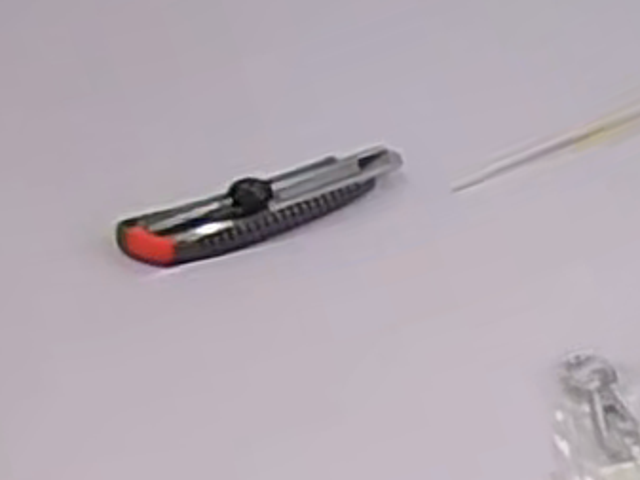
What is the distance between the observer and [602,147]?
704 mm

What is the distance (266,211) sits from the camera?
649 mm

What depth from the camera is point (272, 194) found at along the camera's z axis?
0.66 m

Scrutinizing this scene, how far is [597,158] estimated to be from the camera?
0.69 metres

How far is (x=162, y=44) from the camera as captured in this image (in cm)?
131.4

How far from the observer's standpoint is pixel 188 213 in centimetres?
65.4
